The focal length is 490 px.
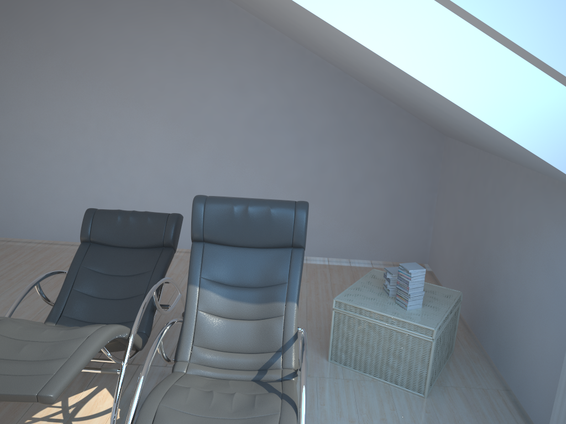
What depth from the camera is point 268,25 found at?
197 inches

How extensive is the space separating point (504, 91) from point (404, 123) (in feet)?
9.57

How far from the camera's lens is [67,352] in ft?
7.59

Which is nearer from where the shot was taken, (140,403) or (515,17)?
(515,17)

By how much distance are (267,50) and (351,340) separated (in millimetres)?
3102

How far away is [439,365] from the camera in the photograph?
3.48 meters

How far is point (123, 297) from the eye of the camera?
11.2 ft

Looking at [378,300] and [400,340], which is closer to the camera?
[400,340]

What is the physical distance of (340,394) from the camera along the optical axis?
3251mm

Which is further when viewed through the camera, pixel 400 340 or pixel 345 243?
pixel 345 243

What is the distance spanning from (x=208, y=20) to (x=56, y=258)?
9.86ft

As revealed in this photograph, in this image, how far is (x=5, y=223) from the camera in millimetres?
5702

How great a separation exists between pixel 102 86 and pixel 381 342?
154 inches

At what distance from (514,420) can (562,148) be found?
5.80 feet

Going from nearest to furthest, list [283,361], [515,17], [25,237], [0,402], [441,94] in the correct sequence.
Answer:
[515,17] → [441,94] → [283,361] → [0,402] → [25,237]

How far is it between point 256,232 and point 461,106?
140 cm

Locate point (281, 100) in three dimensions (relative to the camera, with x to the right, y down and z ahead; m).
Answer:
(-0.01, -1.18, 5.20)

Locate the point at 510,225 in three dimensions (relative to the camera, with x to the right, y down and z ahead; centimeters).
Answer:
(162, 10, 350)

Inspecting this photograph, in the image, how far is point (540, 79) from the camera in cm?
230

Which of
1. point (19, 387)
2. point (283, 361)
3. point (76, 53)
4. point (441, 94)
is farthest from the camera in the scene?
point (76, 53)

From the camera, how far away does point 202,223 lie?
3.06 meters

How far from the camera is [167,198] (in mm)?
5537

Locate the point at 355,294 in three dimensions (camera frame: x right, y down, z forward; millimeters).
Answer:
(532, 605, 3589)
